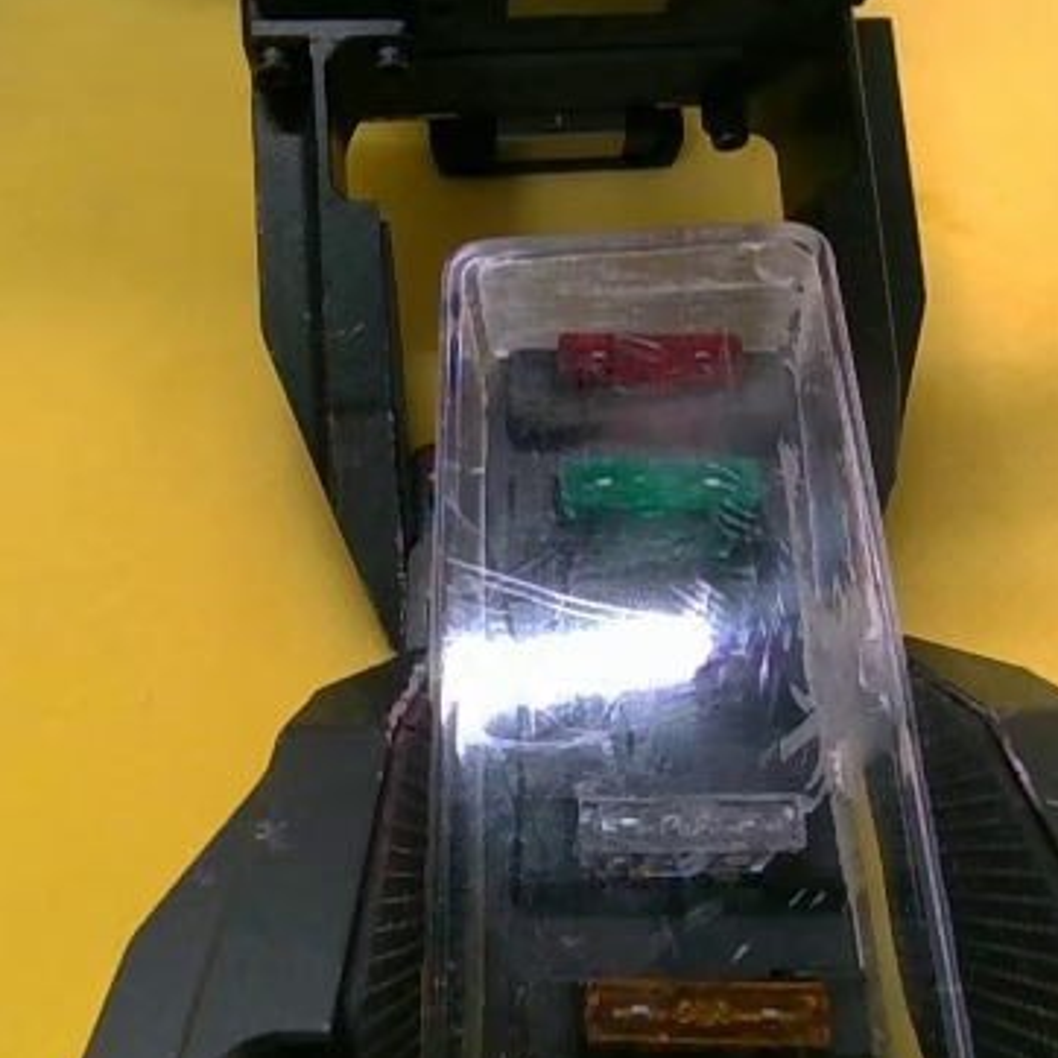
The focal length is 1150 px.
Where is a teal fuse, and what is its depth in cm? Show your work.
Position in the image: (597, 483)
Endpoints: (559, 486), (761, 486)
Size in the image = 761 − 559 = 202 px
Actual size ≈ 1.8 cm
Distance = focal length × actual size ÷ size in the image = 1150 × 1.8 ÷ 202 = 10.2 cm
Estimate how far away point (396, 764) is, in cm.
8.1
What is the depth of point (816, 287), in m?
0.11
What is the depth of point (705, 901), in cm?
8.4
